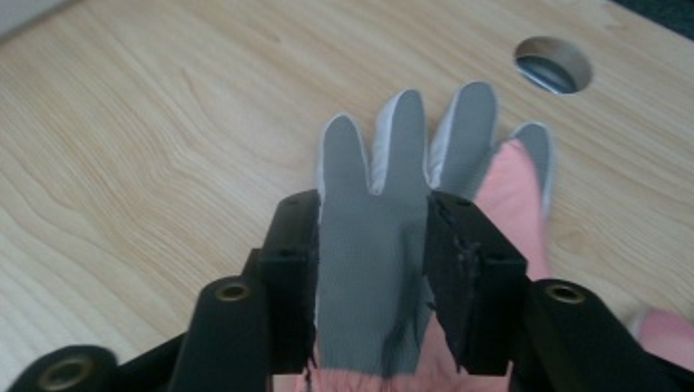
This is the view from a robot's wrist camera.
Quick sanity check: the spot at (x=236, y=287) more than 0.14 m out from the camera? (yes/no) no
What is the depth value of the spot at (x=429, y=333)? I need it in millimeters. Depth: 140 mm.
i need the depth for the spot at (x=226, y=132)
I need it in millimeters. The camera is 227 mm from the spot at (x=226, y=132).
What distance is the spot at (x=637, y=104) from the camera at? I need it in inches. Around 10 in.
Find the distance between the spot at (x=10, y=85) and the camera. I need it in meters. The depth is 0.23 m.
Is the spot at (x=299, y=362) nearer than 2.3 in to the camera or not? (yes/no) no
